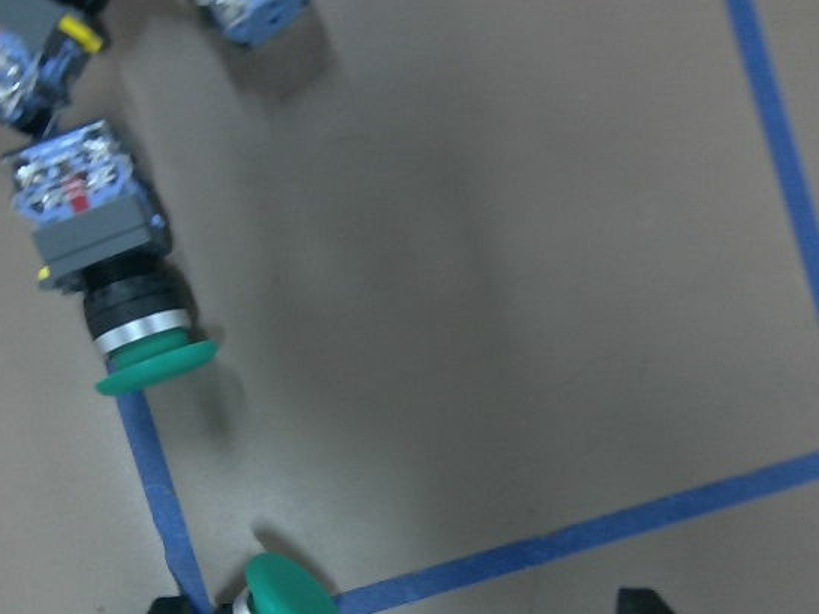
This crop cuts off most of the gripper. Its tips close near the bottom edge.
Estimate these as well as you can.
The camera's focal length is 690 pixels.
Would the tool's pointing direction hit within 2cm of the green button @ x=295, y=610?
No.
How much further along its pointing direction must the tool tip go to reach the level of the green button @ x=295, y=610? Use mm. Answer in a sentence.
The remaining forward travel before the fingers are even with the green button @ x=295, y=610 is 43mm.
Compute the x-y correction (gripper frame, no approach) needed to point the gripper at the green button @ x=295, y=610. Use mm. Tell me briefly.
The gripper should go 27mm to the left and 22mm down.
